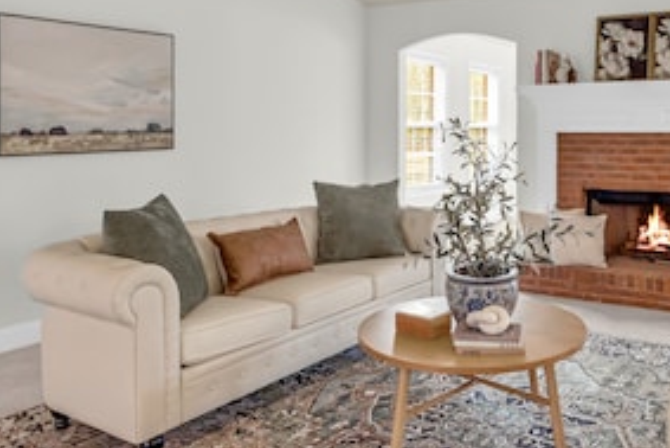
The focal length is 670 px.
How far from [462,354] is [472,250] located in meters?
0.47

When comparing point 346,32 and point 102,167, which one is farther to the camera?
point 346,32

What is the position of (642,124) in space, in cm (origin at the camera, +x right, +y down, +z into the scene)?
(227, -72, 458)

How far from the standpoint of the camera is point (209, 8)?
494cm

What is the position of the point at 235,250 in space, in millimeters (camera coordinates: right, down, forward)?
(-440, 105, 3432)

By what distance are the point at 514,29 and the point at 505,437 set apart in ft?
11.9

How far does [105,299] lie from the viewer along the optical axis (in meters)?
2.67

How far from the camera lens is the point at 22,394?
142 inches

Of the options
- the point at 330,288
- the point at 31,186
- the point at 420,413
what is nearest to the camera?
the point at 420,413

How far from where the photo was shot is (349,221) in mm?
3932

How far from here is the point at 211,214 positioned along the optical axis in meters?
5.16

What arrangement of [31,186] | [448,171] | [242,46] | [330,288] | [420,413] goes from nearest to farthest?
[420,413] → [330,288] → [31,186] → [242,46] → [448,171]

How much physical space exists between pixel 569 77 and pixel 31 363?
386 cm

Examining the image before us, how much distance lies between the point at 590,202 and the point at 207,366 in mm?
3348

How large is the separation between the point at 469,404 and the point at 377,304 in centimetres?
86

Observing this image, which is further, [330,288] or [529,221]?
[529,221]

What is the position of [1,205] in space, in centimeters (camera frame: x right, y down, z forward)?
(-176, -14, 420)

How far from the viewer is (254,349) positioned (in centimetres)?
305

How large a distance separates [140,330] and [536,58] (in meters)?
3.71

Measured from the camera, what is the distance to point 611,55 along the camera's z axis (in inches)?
184

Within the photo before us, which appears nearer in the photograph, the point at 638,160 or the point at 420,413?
the point at 420,413

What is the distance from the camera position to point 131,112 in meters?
4.59

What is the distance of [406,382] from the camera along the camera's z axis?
2.47 metres
